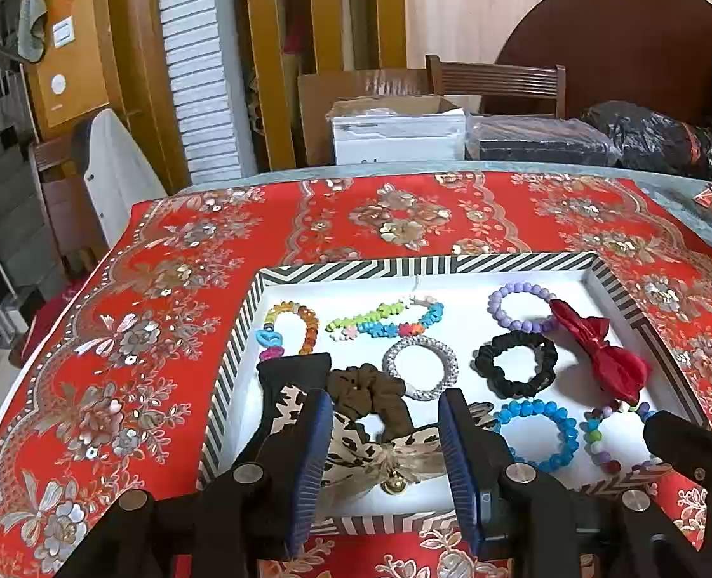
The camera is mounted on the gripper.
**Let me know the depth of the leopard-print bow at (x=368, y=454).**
about 211 millimeters

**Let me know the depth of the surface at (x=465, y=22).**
about 950 millimeters

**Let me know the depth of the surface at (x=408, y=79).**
about 930 millimeters

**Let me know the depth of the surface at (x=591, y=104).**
about 975 millimeters

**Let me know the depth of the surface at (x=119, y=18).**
about 767 millimeters

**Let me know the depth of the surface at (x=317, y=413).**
about 106 millimeters

